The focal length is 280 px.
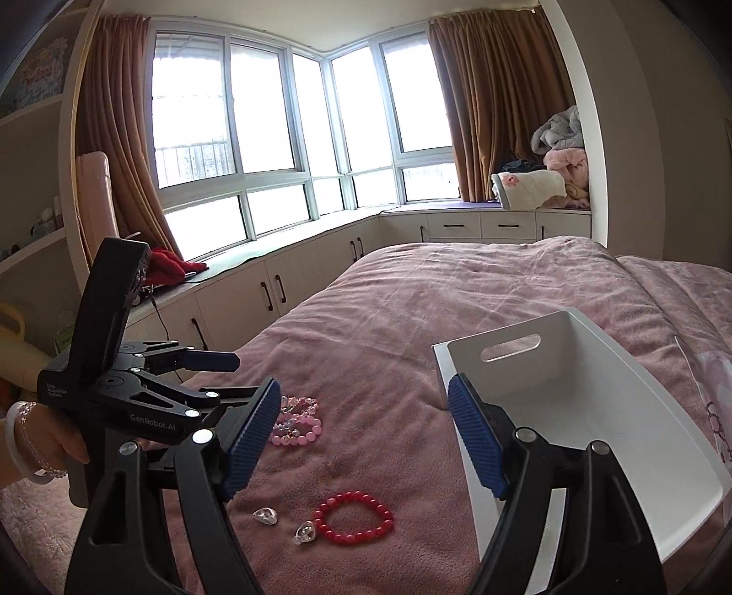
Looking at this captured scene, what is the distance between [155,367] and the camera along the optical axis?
0.174 meters

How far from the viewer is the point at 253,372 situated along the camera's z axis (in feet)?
1.455

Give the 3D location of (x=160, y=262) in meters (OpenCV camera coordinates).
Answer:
(-0.777, -0.160, 0.852)

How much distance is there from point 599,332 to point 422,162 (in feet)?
7.545

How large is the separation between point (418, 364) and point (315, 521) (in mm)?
262

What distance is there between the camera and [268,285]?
1.140m

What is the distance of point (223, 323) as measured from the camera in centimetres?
95.7

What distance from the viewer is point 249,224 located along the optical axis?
170.6cm

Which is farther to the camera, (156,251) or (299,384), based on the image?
(156,251)

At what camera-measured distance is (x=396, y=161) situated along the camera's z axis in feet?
7.352

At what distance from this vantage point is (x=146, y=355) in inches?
6.55

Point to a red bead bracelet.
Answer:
[352,517]

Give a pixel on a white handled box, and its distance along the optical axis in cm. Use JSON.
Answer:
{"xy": [595, 403], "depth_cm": 21.4}

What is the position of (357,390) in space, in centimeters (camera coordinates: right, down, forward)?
(-1.2, 11.8, 37.7)

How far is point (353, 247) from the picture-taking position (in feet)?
5.466

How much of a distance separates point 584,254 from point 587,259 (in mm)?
39

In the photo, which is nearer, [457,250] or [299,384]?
[299,384]

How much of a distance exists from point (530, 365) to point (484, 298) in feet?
0.851

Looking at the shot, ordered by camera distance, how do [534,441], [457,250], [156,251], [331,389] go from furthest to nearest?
[156,251], [457,250], [331,389], [534,441]
